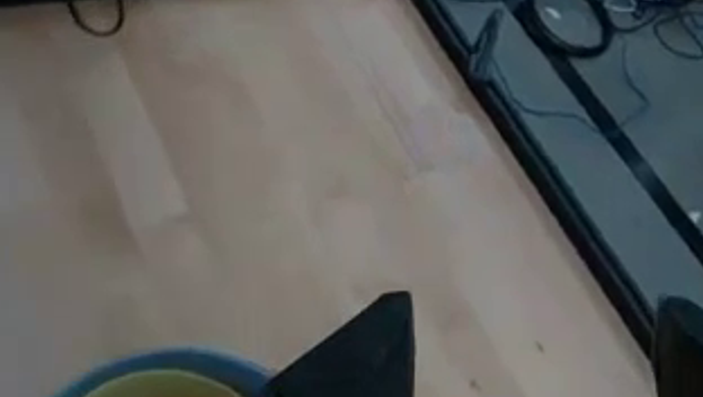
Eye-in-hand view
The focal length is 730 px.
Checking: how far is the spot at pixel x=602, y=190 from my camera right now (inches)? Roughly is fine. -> 69 in
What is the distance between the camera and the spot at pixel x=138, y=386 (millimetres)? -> 426 mm
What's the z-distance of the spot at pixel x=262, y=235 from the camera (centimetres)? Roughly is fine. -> 57 cm
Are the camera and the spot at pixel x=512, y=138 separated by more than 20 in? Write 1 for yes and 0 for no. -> 1
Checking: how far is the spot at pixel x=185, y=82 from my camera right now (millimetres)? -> 638 mm
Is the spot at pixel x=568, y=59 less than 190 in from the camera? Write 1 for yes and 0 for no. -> 1
